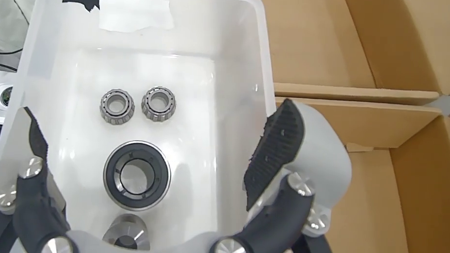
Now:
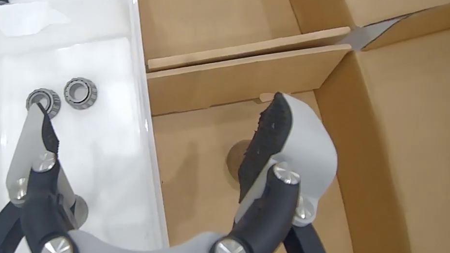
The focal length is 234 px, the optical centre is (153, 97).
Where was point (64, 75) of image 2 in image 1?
[146, 81]
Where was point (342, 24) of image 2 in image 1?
[428, 88]
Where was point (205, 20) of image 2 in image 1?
[289, 58]
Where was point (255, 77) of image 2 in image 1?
[351, 122]
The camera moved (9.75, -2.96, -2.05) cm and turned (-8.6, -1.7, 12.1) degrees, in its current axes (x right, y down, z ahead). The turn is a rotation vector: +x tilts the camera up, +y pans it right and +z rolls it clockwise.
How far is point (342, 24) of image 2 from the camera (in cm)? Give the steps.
Match in image 1: (428, 88)
Lens distortion: too large to triangulate
Depth by eye ≈ 22.6 cm
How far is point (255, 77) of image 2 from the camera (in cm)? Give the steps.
Match in image 1: (351, 122)
Lens distortion: too large to triangulate
Depth by eye ≈ 23.1 cm
